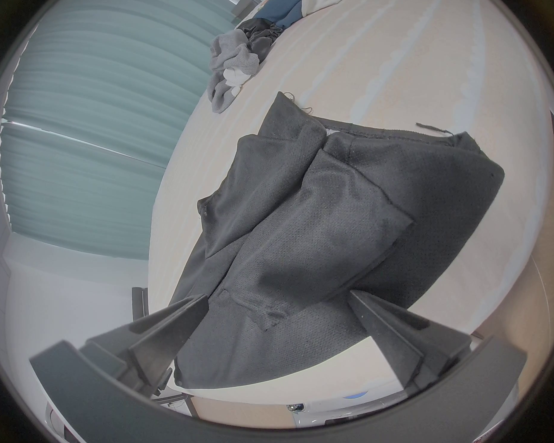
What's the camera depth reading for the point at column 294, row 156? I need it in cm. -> About 11.9 cm.
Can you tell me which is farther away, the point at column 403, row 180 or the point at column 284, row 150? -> The point at column 284, row 150.
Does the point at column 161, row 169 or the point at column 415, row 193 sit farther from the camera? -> The point at column 161, row 169.
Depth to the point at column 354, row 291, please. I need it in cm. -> About 8.3 cm.
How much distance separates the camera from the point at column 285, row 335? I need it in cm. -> About 10.1 cm.
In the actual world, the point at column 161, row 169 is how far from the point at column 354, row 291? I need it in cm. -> About 184.8 cm.
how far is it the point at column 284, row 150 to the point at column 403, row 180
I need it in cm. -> About 9.8 cm.
